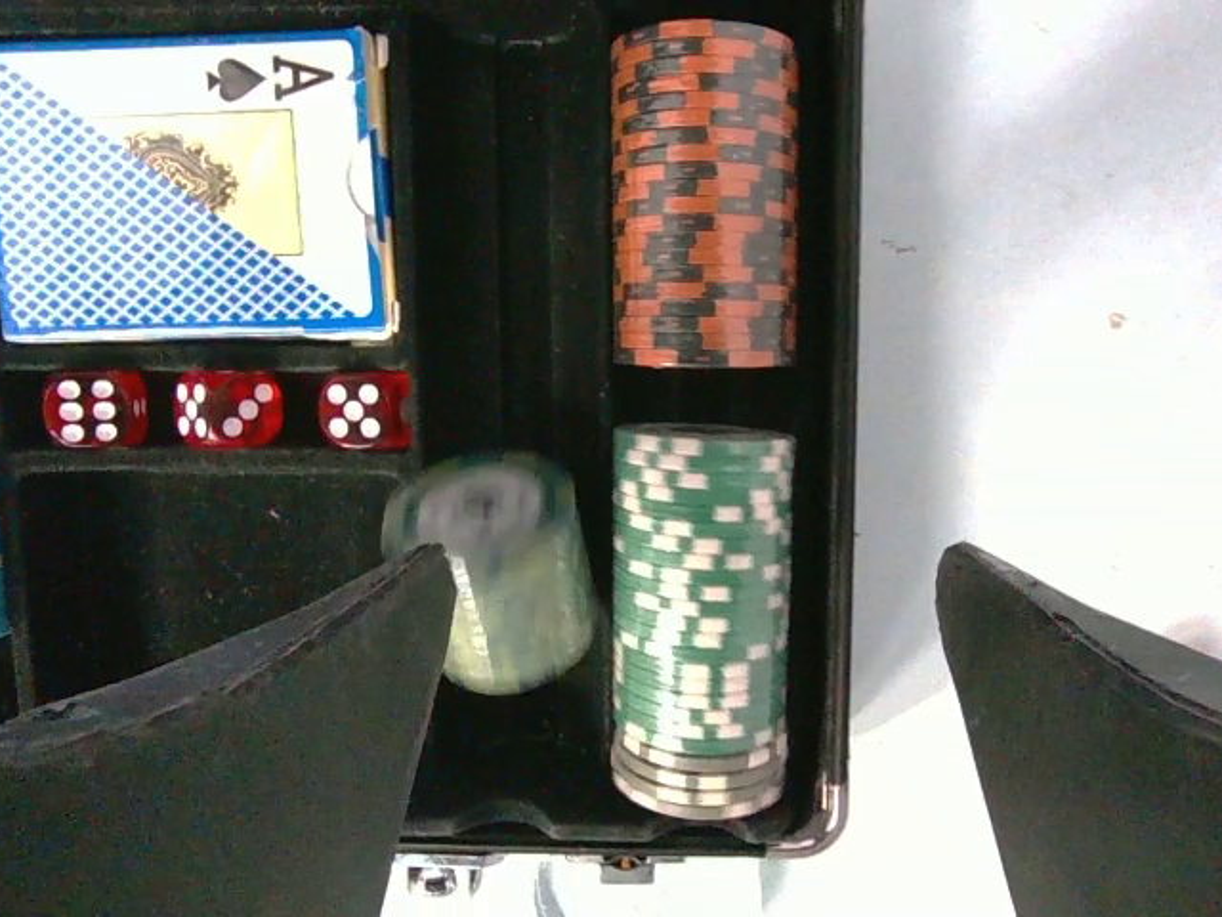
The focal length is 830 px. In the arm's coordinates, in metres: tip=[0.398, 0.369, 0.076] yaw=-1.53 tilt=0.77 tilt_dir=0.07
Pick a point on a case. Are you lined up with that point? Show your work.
Case: pixel (172, 543)
Going straight down, the gripper lands at: (694, 536)
Error right in the picture ≈ -0.137 m
Error up in the picture ≈ -0.009 m
Picture right, in the arm's axes = (cos(yaw), sin(yaw)) = (cos(-1.53), sin(-1.53)) = (0.041, -0.999)
Picture up, in the arm's axes = (-sin(yaw), cos(yaw)) = (0.999, 0.041)
Move = error right * picture right + error up * picture up = -0.137 * (0.041, -0.999) + (-0.009) * (0.999, 0.041) = (-0.015, 0.136) m
Target = tip + move = (0.398, 0.369) + (-0.015, 0.136) = (0.383, 0.505) m
Length of the move = sqrt((-0.015)^2 + 0.136^2) = 0.137 m
Lined up (within 0.02 m)? 0.137 >= 0.02, so no
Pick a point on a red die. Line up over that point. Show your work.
Red die: pixel (94, 402)
Going straight down, the gripper lands at: (694, 536)
Error right in the picture ≈ -0.142 m
Error up in the picture ≈ 0.028 m
Picture right, in the arm's axes = (cos(yaw), sin(yaw)) = (cos(-1.53), sin(-1.53)) = (0.041, -0.999)
Picture up, in the arm's axes = (-sin(yaw), cos(yaw)) = (0.999, 0.041)
Move = error right * picture right + error up * picture up = -0.142 * (0.041, -0.999) + 0.028 * (0.999, 0.041) = (0.022, 0.143) m
Target = tip + move = (0.398, 0.369) + (0.022, 0.143) = (0.420, 0.512) m
Length of the move = sqrt(0.022^2 + 0.143^2) = 0.145 m
Already lined up (within 0.02 m)? 0.145 >= 0.02, so no
